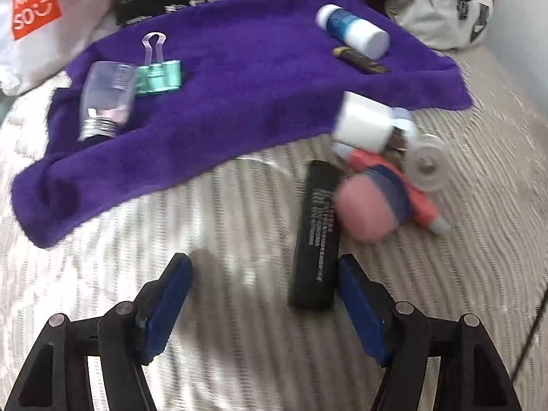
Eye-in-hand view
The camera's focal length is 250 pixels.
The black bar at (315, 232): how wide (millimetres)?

About 21 mm.

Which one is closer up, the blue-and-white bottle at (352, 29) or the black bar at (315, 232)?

The black bar.

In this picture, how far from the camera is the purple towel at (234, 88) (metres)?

About 0.184 m.

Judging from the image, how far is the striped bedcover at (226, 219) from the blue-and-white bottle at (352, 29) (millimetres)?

About 209 mm.

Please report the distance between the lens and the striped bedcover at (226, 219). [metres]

About 0.134 m.

